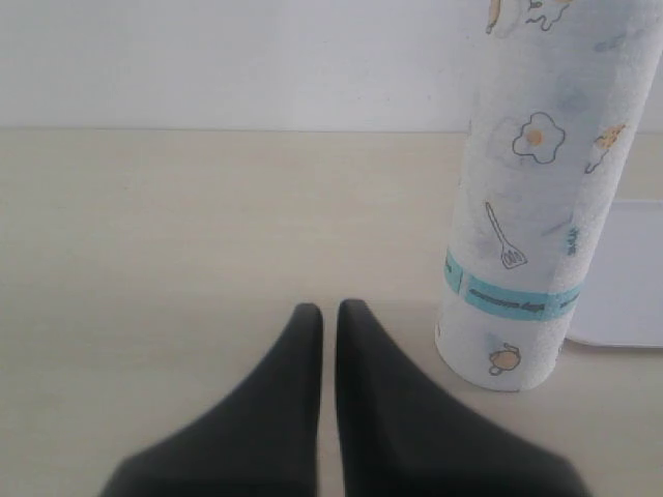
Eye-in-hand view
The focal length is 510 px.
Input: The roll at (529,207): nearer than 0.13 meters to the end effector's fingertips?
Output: Nope
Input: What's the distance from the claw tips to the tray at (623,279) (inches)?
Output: 15.1 inches
